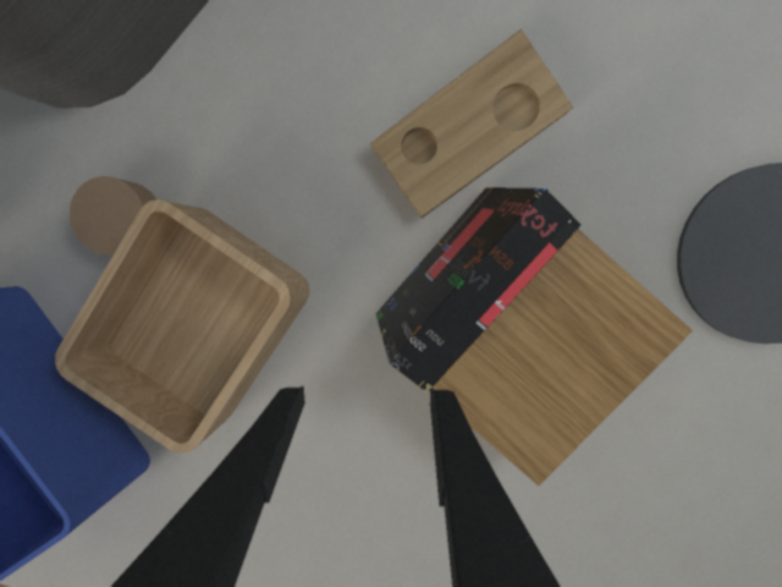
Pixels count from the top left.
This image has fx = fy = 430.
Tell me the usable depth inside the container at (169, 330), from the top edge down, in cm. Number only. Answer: 3
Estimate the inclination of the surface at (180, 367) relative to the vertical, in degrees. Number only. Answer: 90
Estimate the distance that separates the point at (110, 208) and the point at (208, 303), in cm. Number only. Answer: 7
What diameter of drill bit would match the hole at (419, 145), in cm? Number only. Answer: 2
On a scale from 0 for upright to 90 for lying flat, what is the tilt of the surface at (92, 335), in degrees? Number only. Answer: 0
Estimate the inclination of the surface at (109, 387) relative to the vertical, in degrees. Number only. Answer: 0
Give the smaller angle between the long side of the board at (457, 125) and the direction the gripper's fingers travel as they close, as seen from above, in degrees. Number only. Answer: 36
